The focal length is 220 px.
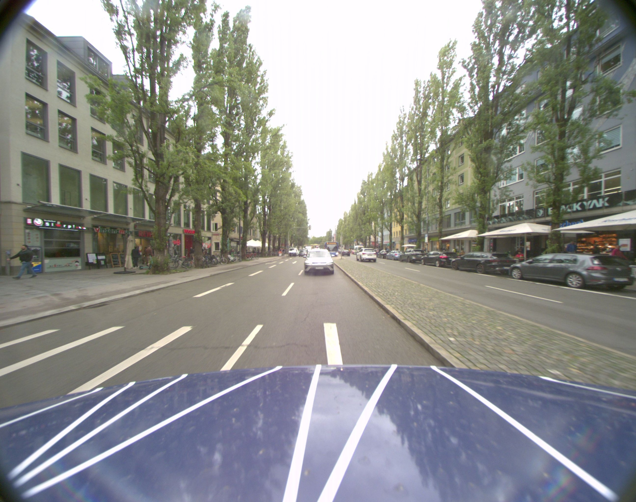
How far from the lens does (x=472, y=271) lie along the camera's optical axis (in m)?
15.9

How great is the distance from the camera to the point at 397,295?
7.01 meters

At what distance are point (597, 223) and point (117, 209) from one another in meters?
35.0

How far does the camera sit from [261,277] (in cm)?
1339

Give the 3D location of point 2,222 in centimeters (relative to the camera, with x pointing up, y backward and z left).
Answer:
(176, -1260, 1789)

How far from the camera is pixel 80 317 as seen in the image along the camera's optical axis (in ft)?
19.7

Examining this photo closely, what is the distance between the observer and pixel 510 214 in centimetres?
2335

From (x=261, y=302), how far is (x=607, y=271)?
12.8 metres

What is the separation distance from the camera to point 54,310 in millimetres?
6469

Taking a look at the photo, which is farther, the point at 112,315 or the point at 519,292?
the point at 519,292

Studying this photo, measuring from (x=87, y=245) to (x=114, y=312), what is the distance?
50.3 feet

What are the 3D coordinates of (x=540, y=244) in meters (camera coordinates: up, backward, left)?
(0.87, -22.14, -21.98)

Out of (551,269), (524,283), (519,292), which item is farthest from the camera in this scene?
(524,283)

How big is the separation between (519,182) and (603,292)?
20.5 m

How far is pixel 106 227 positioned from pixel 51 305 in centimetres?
1462

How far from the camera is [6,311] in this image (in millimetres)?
6282

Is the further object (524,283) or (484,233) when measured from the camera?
(484,233)

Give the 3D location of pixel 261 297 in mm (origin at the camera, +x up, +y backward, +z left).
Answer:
(-1549, -7915, 2048)

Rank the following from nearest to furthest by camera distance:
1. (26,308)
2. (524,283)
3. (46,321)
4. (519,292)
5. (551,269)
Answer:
(46,321) → (26,308) → (519,292) → (551,269) → (524,283)

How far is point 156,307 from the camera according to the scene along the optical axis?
683 cm

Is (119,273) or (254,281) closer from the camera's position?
(254,281)

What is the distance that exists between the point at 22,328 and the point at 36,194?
1613 cm

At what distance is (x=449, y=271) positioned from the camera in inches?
619
